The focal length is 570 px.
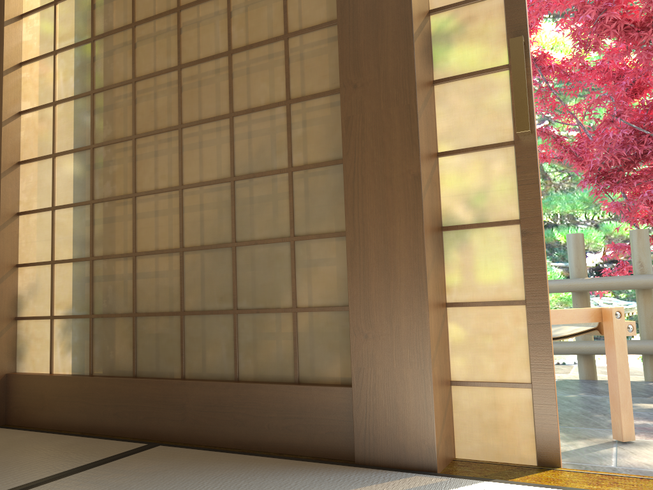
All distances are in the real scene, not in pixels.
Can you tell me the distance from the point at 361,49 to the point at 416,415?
1155 mm

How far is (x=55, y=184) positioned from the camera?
8.59 feet

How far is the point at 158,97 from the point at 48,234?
0.85 metres

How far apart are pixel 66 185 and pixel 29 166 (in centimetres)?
29

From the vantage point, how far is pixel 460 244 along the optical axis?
184cm

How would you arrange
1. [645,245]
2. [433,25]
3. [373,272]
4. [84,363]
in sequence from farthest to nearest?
[645,245]
[84,363]
[433,25]
[373,272]

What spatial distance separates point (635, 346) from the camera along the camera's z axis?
3.74m

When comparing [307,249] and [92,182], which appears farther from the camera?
[92,182]

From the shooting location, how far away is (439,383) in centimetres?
170

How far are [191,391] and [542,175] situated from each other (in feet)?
21.3

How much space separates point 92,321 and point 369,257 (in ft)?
4.46

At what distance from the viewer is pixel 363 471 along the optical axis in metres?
1.65

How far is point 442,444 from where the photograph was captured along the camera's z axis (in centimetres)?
168

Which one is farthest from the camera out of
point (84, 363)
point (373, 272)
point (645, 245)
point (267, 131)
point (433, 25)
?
point (645, 245)

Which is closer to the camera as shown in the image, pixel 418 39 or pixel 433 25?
pixel 418 39

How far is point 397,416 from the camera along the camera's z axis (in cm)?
168

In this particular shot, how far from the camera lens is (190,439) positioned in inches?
82.3

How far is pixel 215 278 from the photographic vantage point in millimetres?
2152

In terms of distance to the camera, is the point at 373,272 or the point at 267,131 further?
the point at 267,131

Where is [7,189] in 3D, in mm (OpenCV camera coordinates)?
(-1515, -265, 2689)

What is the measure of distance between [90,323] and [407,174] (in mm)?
1550

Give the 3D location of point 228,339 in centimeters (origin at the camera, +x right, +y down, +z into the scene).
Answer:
(-36, 35, 210)

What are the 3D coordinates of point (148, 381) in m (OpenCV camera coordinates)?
(-0.70, 0.53, 2.21)
